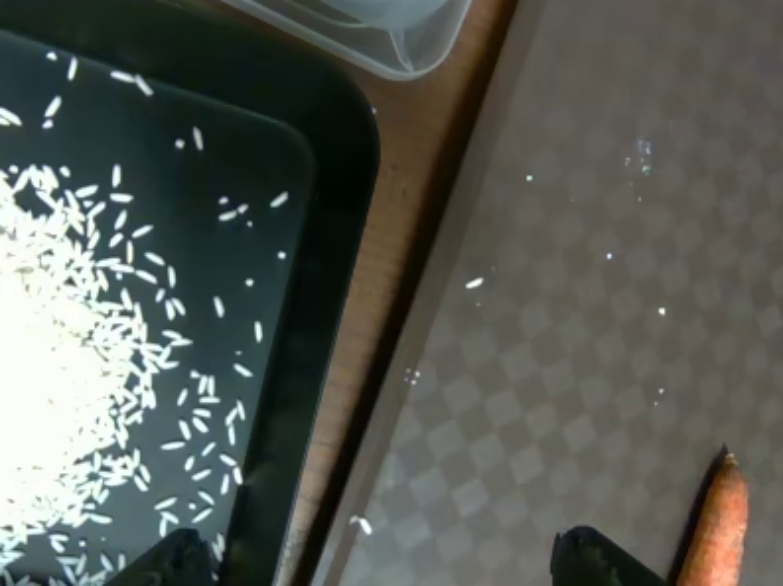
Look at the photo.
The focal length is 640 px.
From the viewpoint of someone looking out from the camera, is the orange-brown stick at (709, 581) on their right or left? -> Right
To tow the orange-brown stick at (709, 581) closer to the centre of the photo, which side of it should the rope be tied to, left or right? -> Left
